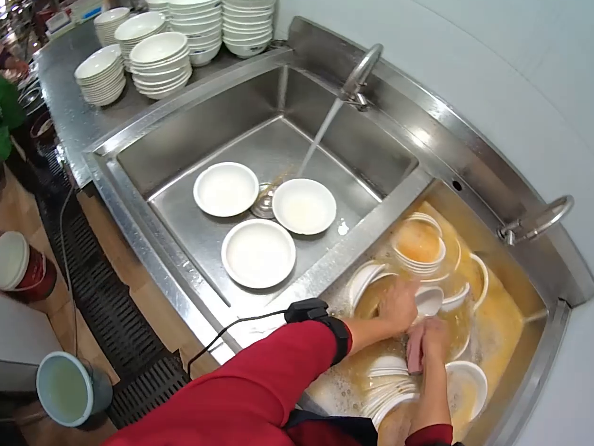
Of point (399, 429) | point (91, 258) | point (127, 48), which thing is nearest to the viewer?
point (399, 429)

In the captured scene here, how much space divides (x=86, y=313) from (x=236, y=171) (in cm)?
116.7

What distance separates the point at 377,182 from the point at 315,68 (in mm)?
434

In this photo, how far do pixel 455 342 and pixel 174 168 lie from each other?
0.916 m

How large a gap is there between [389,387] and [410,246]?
0.340 m

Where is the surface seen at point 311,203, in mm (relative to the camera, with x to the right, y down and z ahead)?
(40, -52, 777)

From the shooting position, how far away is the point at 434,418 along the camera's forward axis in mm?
364

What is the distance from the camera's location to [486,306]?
2.065ft

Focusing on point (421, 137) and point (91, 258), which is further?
point (91, 258)

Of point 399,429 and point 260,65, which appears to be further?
point 260,65

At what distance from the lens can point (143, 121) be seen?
24.50 inches

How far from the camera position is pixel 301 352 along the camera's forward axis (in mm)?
300

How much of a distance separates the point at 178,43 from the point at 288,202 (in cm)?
57.3

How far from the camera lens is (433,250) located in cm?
68.2

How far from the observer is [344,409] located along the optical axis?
487 millimetres

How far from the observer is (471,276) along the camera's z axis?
0.687 meters

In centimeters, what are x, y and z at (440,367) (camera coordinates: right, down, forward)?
(26.8, 25.8, 43.8)

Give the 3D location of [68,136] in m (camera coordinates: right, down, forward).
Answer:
(-0.729, -0.297, 0.694)

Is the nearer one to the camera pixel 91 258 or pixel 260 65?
pixel 260 65

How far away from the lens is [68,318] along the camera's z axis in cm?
112.7

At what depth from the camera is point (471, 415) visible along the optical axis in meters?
0.498

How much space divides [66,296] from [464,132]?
185.8 centimetres

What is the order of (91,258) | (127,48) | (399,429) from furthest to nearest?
1. (91,258)
2. (127,48)
3. (399,429)
